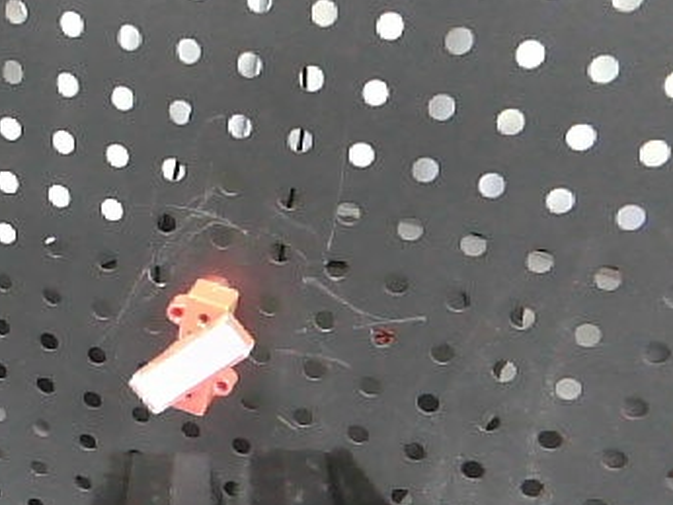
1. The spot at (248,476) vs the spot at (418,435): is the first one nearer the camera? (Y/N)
Y
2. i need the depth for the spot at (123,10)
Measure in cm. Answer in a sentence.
It's 23.8 cm away.
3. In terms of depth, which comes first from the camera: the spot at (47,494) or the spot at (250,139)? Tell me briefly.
The spot at (250,139), it seems.
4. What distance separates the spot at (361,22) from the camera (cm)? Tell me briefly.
Close to 22.7 cm.
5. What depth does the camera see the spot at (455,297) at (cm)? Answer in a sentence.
The camera is 25.1 cm from the spot at (455,297).
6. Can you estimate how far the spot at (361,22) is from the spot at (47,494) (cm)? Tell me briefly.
Looks like 18.1 cm.
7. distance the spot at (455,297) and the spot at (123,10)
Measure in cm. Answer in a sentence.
That's roughly 11.0 cm.
